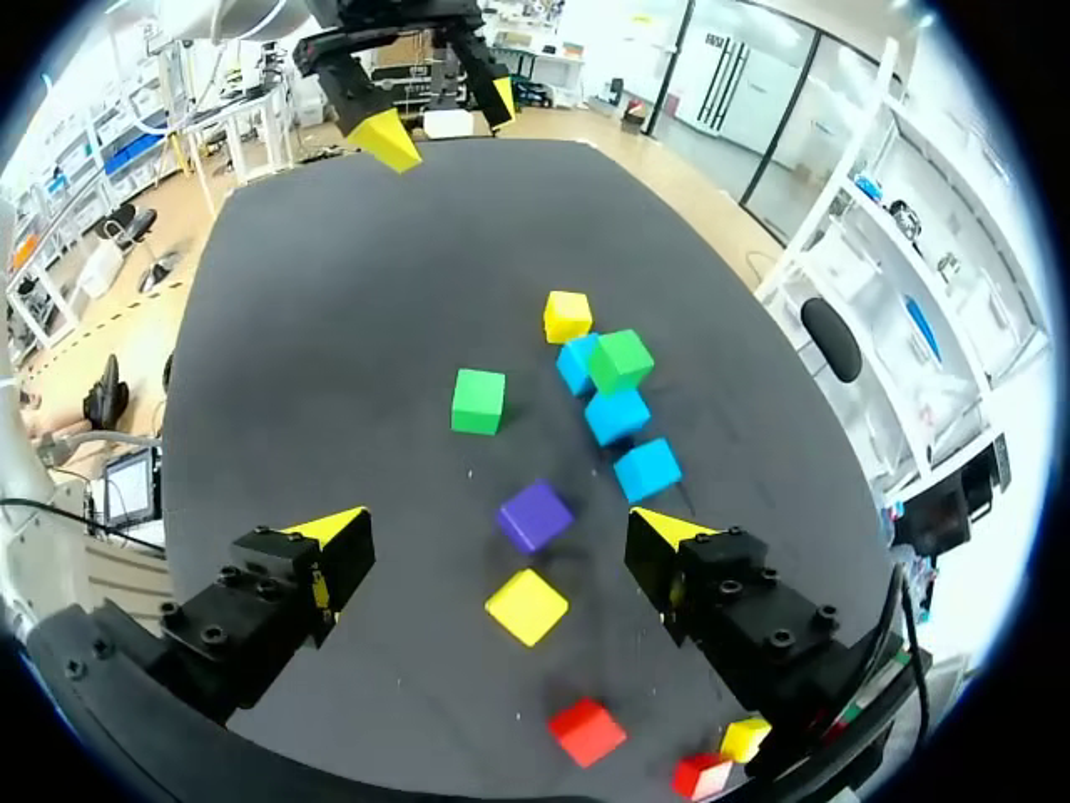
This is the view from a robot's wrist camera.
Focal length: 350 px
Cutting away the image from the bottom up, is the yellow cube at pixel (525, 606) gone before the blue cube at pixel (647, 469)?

yes

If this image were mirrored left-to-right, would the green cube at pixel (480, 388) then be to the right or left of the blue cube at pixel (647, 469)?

right

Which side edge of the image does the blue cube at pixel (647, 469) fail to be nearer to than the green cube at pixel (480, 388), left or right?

left

